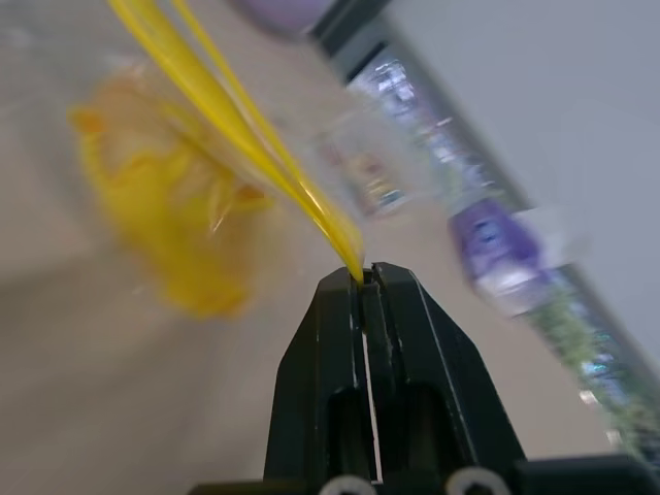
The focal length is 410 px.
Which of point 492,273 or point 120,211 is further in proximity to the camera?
point 492,273

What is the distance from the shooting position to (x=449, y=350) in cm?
6.7

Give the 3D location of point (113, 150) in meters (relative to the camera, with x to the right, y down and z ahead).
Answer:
(-0.081, -0.037, 0.156)

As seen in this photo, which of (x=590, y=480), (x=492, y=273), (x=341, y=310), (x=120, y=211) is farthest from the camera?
(x=492, y=273)

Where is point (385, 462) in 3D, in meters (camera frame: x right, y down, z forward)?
(0.009, 0.034, 0.065)

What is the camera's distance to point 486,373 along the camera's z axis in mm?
64

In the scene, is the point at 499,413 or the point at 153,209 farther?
the point at 153,209

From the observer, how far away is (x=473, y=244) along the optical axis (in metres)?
0.411

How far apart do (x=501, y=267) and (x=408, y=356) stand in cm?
37.5

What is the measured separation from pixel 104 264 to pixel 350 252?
0.092 meters

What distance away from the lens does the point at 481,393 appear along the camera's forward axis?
2.42 inches

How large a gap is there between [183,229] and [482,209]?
36.1 cm

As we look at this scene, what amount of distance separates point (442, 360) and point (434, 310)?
0.011 meters

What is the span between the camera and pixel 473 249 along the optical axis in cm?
40.9

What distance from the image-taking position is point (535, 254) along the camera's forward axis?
1.341 ft

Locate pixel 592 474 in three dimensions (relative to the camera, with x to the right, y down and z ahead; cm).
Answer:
(3.1, 2.7, 4.8)

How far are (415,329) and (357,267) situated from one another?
0.024 m

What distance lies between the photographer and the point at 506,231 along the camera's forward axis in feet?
1.371

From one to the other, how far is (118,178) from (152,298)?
0.048 m

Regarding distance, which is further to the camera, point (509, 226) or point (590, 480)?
point (509, 226)

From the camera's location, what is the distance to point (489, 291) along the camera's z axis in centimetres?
41.8

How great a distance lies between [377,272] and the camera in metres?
0.087

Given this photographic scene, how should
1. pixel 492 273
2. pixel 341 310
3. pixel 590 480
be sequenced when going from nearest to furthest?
pixel 590 480
pixel 341 310
pixel 492 273
